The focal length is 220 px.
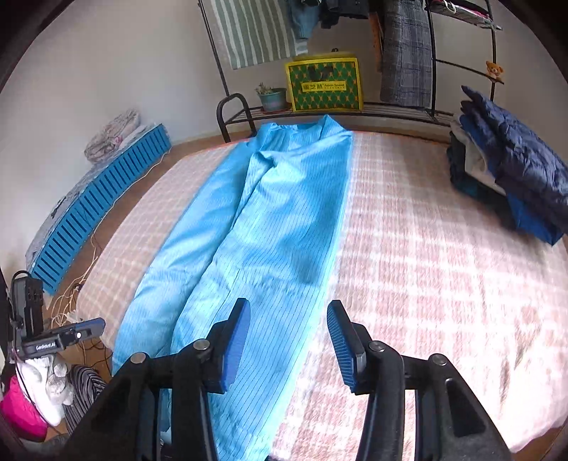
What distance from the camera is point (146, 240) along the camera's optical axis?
1.338 ft

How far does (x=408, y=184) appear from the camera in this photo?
32.9 cm

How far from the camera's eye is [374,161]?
1.282ft

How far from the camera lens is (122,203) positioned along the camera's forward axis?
4.411 feet

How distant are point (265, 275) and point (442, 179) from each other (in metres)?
0.367

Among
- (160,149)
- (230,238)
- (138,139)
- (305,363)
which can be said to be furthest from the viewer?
(160,149)

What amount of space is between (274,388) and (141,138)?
86.91 inches

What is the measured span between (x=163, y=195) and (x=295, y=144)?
0.382m

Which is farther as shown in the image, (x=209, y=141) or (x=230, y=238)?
(x=209, y=141)

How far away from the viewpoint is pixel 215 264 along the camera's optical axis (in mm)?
277

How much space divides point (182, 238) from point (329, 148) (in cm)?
34.0

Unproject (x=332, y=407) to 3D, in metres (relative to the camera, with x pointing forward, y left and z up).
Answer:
(0.165, -0.044, -0.154)

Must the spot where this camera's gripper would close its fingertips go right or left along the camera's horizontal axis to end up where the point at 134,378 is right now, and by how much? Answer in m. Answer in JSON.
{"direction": "left", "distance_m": 0.054}

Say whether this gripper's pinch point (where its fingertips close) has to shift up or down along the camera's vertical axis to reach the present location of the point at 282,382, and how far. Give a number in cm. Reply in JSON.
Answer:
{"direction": "down", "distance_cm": 9.3}

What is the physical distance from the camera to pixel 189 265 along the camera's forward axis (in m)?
0.308

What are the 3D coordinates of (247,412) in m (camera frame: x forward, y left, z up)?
(0.162, 0.037, -0.158)

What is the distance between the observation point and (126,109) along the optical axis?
1525mm

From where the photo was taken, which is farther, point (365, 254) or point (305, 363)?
point (365, 254)

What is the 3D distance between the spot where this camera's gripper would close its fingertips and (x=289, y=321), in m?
0.103

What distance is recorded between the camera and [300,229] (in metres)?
0.301

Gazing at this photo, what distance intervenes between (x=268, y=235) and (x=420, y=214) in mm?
231

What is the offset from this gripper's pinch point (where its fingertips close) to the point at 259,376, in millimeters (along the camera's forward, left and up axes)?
(60, 28, -92)

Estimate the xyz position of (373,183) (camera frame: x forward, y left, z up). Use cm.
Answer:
(34.6, -15.1, 10.9)

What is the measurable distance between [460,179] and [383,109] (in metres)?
0.819

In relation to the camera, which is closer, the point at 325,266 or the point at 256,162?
the point at 325,266

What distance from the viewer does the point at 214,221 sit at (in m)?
0.359

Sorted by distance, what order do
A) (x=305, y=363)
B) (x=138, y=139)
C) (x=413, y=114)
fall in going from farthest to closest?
(x=138, y=139), (x=413, y=114), (x=305, y=363)
